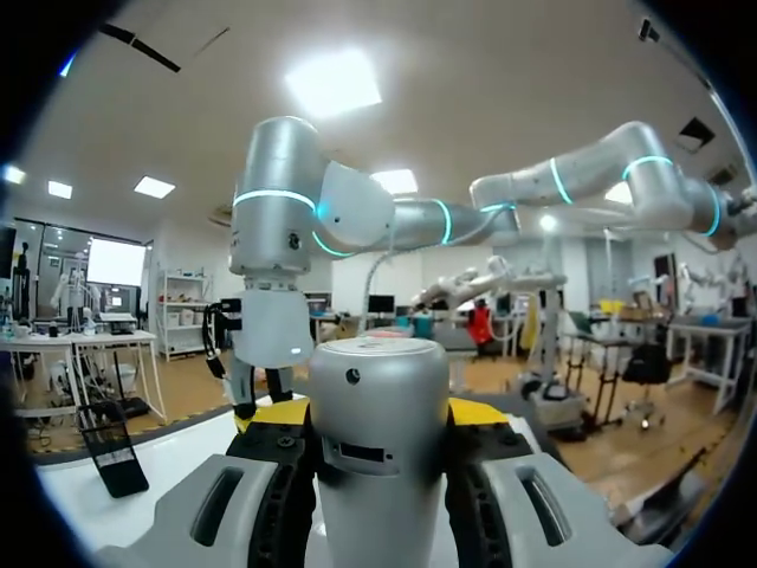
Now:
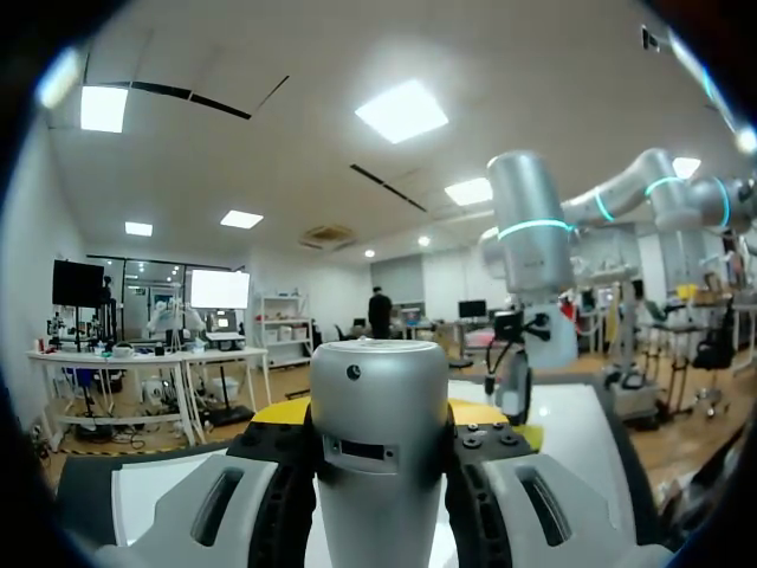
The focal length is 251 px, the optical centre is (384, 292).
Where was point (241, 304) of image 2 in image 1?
[135, 281]
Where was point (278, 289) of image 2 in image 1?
[183, 268]
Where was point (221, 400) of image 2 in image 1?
[117, 390]
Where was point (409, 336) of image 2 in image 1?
[313, 328]
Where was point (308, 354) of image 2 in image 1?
[209, 341]
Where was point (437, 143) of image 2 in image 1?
[364, 124]
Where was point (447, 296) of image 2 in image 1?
[355, 288]
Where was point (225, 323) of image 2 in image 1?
[118, 302]
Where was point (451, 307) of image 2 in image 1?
[357, 300]
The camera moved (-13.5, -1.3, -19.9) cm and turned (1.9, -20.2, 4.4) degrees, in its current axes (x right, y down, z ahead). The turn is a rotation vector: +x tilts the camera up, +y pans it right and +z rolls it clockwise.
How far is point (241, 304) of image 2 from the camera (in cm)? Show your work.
Match in image 1: (135, 281)
Lens distortion: too large to triangulate
Estimated depth ≈ 222.0 cm
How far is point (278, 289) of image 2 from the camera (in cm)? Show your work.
Match in image 1: (183, 268)
Lens distortion: too large to triangulate
Estimated depth ≈ 507.9 cm
